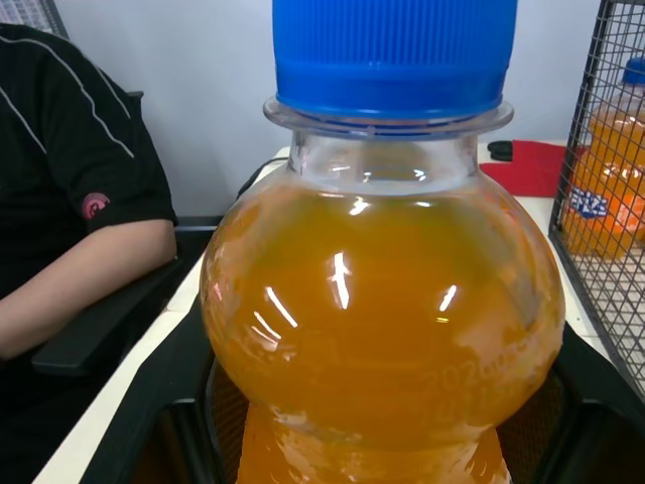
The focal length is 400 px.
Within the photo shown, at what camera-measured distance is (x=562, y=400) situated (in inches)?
2.42

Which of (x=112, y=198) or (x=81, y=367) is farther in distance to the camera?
(x=112, y=198)

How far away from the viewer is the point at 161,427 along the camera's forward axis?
58mm

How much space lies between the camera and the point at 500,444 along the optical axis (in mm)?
74

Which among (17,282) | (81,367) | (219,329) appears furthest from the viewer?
(17,282)

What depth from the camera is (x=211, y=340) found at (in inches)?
2.56

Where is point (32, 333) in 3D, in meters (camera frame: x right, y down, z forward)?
(-0.342, 0.107, 0.465)

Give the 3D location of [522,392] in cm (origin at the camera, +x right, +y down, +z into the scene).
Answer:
(3.1, 2.3, 6.1)

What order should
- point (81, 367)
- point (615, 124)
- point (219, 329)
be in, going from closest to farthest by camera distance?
point (219, 329) < point (615, 124) < point (81, 367)

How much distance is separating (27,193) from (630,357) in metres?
0.660

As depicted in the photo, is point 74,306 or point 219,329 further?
point 74,306

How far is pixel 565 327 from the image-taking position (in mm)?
73

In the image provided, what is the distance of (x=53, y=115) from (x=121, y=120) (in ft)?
0.271

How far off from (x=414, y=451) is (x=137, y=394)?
0.044 metres

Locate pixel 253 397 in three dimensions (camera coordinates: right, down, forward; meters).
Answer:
(-0.011, 0.024, 0.062)

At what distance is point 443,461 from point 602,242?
0.347 metres

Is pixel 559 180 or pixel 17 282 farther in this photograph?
pixel 17 282

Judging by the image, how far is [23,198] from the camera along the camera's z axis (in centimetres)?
51.3

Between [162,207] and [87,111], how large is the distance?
0.165m

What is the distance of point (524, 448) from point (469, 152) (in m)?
0.052

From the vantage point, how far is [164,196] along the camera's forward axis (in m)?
0.580

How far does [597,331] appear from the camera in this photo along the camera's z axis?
0.938 feet

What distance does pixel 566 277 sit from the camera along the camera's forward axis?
335 mm
